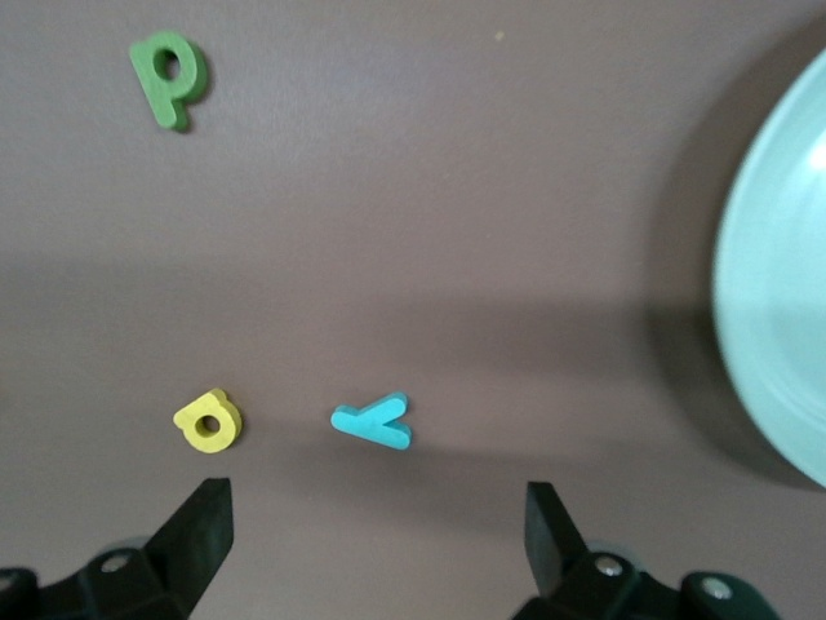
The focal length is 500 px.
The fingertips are 2.3 in off the work surface.
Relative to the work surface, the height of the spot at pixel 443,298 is 0.0 in.
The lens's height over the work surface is 8.1 in.
